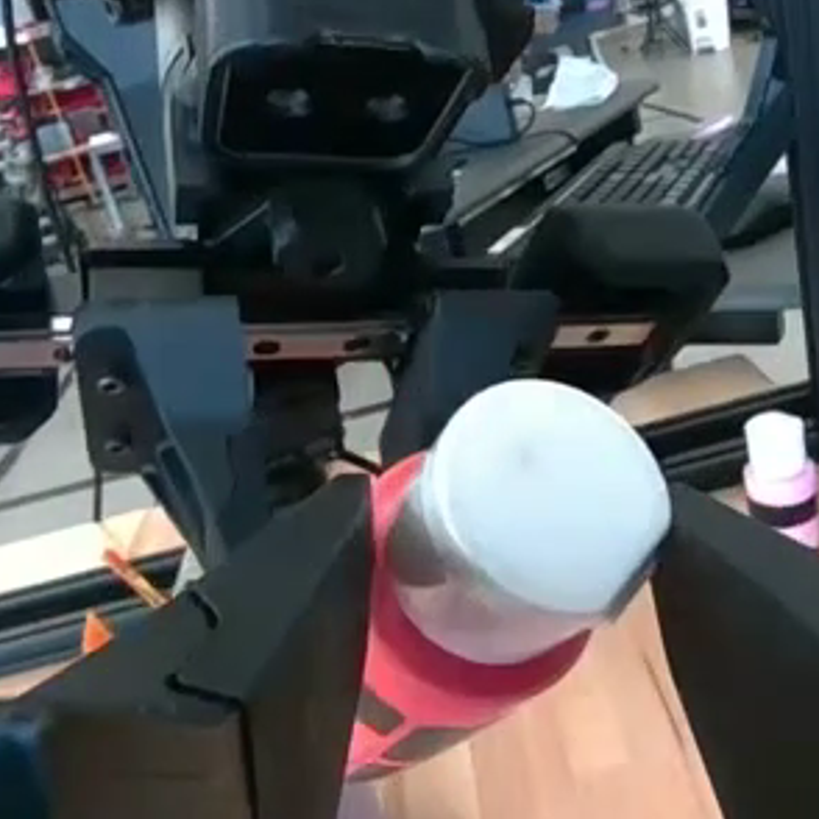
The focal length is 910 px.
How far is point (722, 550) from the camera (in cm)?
8.5
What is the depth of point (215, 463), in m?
0.159
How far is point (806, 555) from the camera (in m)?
0.084
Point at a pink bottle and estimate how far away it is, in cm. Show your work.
Position in the image: (784, 488)
Edges: (745, 480), (817, 480)
Size in pixels = 817 − 745 = 72 px
Real size ≈ 3.3 cm
Distance from the camera = focal length × real size / size in pixels = 910 × 3.3 / 72 = 41.7 cm
